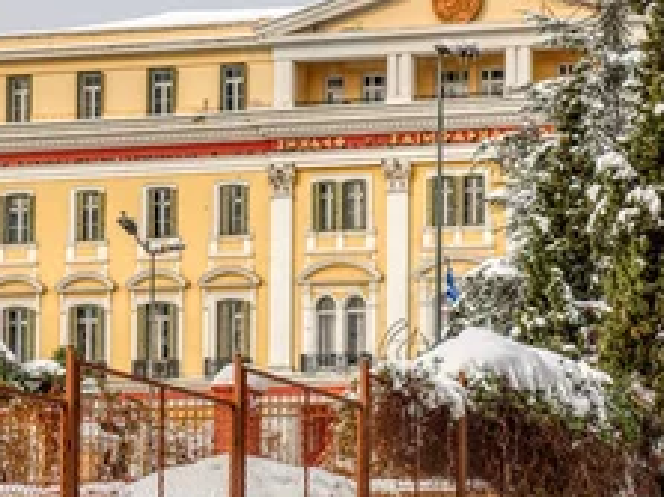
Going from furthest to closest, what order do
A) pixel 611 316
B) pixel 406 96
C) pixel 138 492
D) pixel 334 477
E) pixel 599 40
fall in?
pixel 406 96
pixel 599 40
pixel 611 316
pixel 334 477
pixel 138 492

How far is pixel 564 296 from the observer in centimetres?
4418

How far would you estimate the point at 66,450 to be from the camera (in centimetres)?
1891

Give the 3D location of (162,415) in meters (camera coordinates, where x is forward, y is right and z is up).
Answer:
(22.17, -1.57, -1.54)

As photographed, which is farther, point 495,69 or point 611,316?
point 495,69

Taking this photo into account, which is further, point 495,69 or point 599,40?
point 495,69

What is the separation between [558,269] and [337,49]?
117ft

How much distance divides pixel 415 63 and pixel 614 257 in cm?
4041

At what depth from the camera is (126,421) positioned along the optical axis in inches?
852

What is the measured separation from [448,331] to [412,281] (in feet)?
74.5

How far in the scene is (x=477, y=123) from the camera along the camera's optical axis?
76.0 m

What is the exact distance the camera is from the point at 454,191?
7907 cm

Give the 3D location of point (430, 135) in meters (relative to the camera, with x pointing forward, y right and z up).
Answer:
(78.11, 3.21, 3.69)

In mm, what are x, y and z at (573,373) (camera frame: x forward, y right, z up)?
(34264, 3449, -1788)

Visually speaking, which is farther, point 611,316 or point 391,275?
point 391,275

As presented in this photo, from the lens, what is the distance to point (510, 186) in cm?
5695

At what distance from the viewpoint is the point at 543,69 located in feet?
259

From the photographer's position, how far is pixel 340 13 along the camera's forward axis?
261 ft

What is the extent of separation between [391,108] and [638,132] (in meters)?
39.1

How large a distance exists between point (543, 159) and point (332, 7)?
3215cm

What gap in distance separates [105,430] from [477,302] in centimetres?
3315

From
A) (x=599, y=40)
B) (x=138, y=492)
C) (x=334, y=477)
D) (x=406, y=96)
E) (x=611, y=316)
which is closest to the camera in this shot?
(x=138, y=492)

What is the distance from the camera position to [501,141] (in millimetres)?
57243
